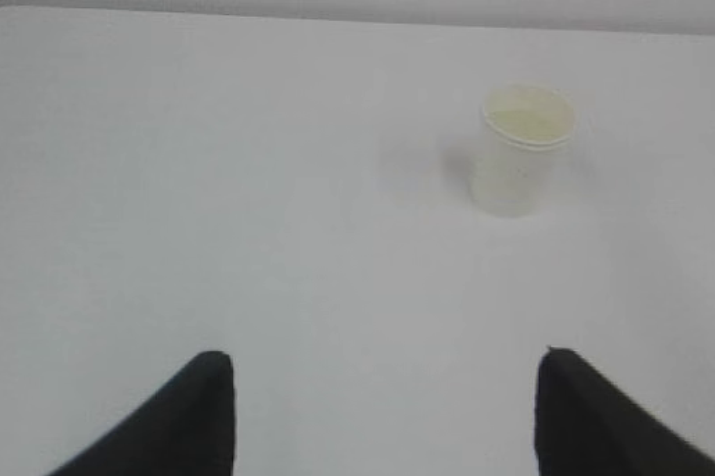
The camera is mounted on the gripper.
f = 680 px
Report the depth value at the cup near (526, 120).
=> approximately 50.7 cm
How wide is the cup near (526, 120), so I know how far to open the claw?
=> approximately 5.8 cm
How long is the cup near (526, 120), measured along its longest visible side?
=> approximately 10.2 cm
